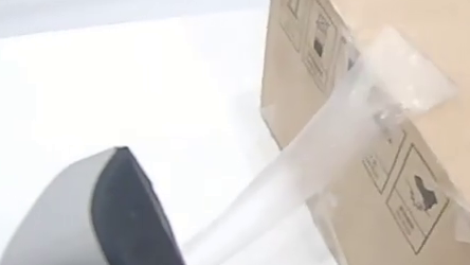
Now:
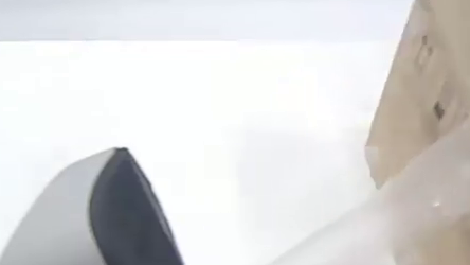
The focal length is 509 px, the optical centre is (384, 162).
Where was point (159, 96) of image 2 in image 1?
[31, 93]
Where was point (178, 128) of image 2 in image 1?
[58, 122]
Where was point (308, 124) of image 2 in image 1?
[200, 97]
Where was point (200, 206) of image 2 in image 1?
hidden
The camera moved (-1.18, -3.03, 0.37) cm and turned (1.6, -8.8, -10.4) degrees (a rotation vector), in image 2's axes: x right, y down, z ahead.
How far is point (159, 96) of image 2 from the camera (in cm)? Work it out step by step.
In image 1: (31, 93)
Lens distortion: too large to triangulate
Depth ≈ 41.2 cm
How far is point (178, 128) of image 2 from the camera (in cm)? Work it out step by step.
In image 1: (58, 122)
Lens distortion: too large to triangulate
Depth ≈ 39.8 cm
